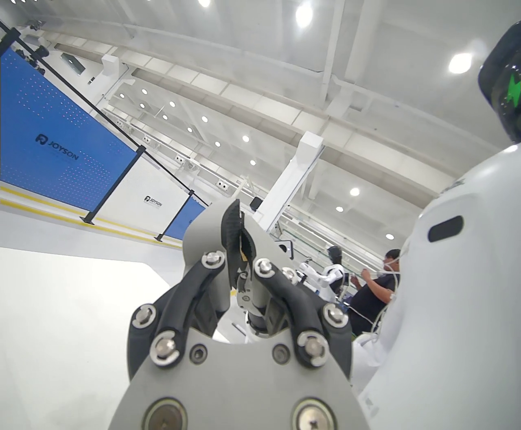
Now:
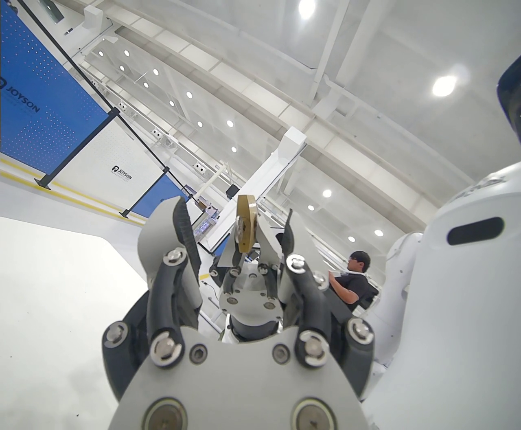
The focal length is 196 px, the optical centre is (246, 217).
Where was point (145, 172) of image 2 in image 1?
[173, 197]
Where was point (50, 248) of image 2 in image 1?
[102, 277]
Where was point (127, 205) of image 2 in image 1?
[160, 230]
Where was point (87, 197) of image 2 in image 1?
[126, 226]
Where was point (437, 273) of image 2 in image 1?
[422, 270]
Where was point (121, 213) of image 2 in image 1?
[156, 238]
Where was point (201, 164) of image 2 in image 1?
[223, 181]
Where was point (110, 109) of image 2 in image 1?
[136, 146]
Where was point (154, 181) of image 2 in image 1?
[181, 205]
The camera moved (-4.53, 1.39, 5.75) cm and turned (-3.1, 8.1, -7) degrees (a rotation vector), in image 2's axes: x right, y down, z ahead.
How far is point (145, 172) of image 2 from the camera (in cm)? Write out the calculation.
Match in image 1: (173, 197)
Lens distortion: small
Without the rotation = (173, 197) rotated by (3.1, -8.1, 7) degrees = (143, 173)
Parallax in x = 143 - 145 = -2 px, too small to triangulate
Estimated depth ≈ 308.7 cm
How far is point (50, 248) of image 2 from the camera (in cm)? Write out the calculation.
Match in image 1: (102, 277)
Lens distortion: too large to triangulate
Estimated depth ≈ 43.3 cm
